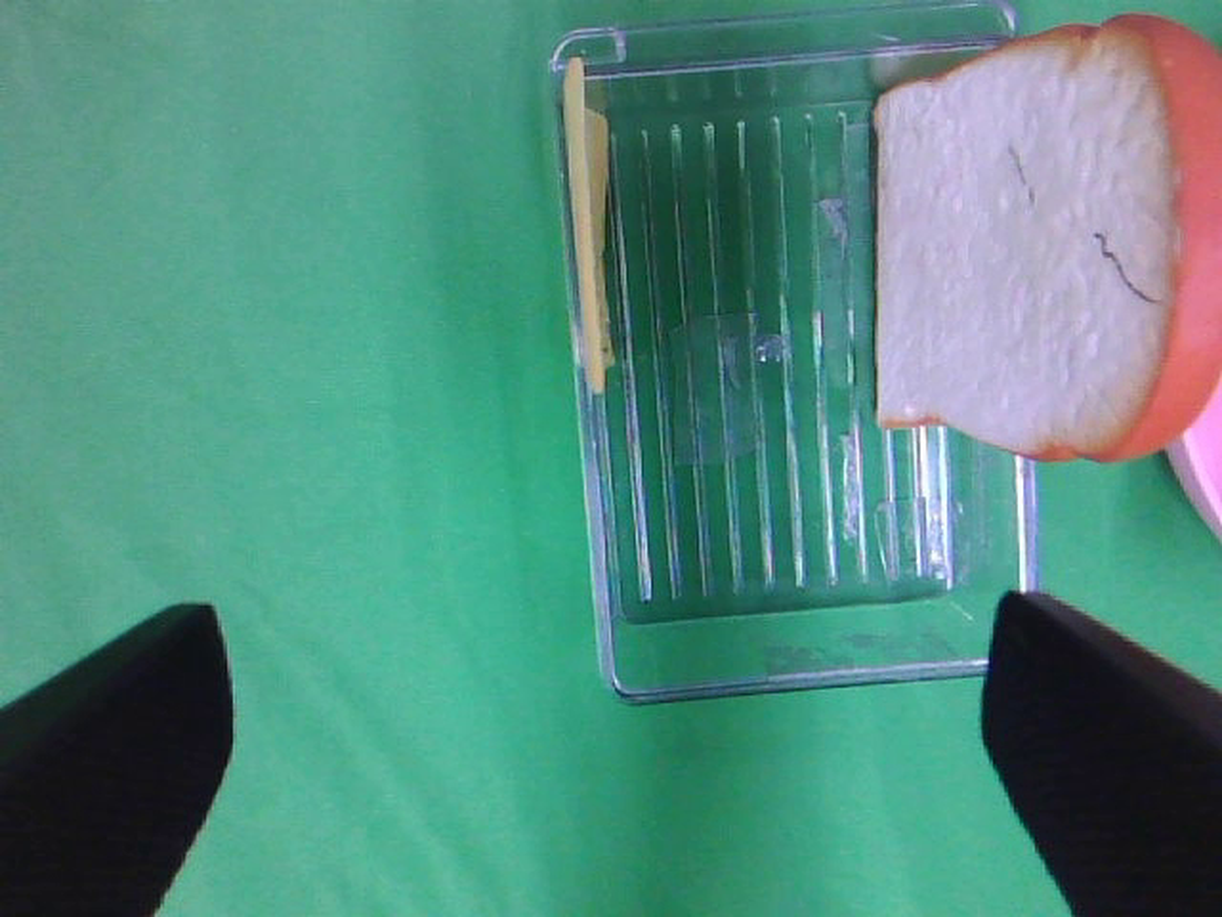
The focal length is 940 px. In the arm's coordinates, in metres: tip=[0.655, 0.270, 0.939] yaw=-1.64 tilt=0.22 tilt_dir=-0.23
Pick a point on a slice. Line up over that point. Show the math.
Slice: at (1051, 186)
Where the gripper would land: (573, 423)
Offset right in the image ≈ 0.109 m
Offset up in the image ≈ 0.073 m
Image right, in the arm's axes = (cos(yaw), sin(yaw)) = (cos(-1.64), sin(-1.64)) = (-0.069, -0.998)
Image up, in the arm's axes = (-sin(yaw), cos(yaw)) = (0.998, -0.069)
Move = offset right × image right + offset up × image up = 0.109 × (-0.069, -0.998) + 0.073 × (0.998, -0.069) = (0.065, -0.114) m
Target = tip + move = (0.655, 0.270) + (0.065, -0.114) = (0.720, 0.156) m
Distance to move = √(0.065² + (-0.114)²) = 0.131 m
Already lined up (within 0.02 m)? 0.131 ≥ 0.02, so no
